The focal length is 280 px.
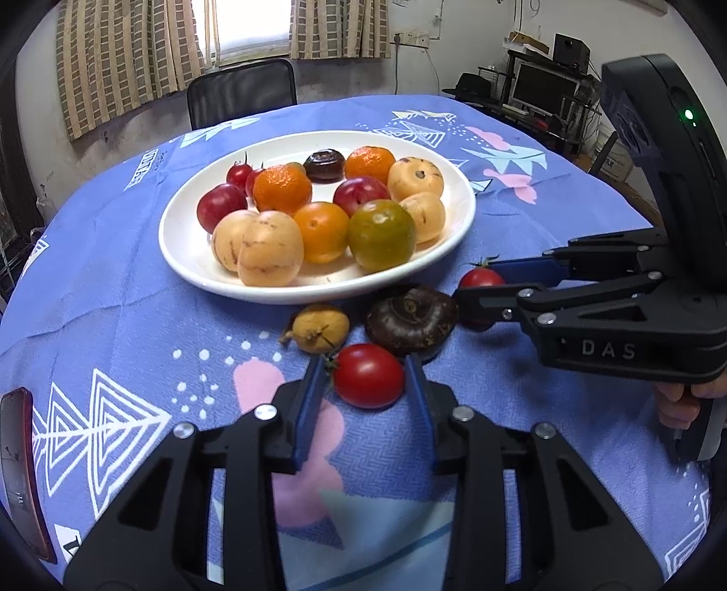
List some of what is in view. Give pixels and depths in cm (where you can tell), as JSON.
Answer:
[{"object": "black chair", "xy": [241, 91], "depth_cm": 78.7}, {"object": "white plate", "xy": [188, 236], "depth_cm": 18.6}, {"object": "red cherry tomato", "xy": [368, 377], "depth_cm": 11.2}, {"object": "small yellow fruit", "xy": [321, 328], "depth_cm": 12.9}, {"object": "red-cased phone", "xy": [18, 476]}, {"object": "dark brown bulb", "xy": [411, 318], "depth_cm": 13.5}]

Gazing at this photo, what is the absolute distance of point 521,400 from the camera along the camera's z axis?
12.0 cm

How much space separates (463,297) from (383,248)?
0.050 meters

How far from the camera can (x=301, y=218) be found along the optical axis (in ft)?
0.503

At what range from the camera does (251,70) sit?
0.748m

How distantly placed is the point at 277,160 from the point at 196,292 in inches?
7.14

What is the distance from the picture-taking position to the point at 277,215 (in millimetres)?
131

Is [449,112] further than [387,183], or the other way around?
[449,112]

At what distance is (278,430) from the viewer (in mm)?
73

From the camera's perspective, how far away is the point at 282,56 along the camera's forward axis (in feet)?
2.915

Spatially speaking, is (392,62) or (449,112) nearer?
(449,112)

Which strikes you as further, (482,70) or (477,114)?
(482,70)

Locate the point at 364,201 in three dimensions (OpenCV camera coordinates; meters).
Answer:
(0.001, -0.056, 0.172)

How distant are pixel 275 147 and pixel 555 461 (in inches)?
13.43

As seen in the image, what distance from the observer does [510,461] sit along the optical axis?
6.2 centimetres

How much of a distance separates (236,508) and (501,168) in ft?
1.305

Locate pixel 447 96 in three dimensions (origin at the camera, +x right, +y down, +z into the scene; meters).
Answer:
(0.504, -1.155, 1.326)

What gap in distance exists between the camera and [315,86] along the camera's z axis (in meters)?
1.075
